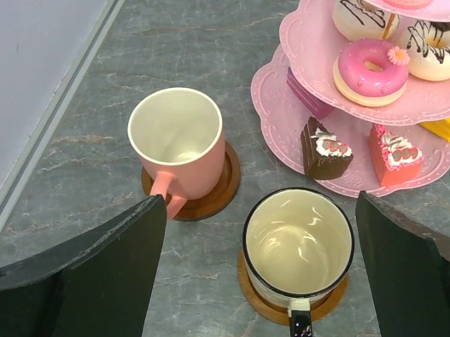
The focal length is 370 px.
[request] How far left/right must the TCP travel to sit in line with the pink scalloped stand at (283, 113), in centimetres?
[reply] 2.5 centimetres right.
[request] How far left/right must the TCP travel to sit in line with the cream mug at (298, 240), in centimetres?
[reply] 3.5 centimetres right.
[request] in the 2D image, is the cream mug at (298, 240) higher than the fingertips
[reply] No.
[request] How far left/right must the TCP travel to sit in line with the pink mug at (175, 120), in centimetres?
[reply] 8.8 centimetres left.
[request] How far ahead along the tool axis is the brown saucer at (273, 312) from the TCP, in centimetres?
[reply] 2.6 centimetres.
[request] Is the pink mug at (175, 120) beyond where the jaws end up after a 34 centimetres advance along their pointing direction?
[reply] No.
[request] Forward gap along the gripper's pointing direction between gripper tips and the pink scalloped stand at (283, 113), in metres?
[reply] 0.255 metres.
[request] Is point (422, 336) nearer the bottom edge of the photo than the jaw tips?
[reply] Yes.
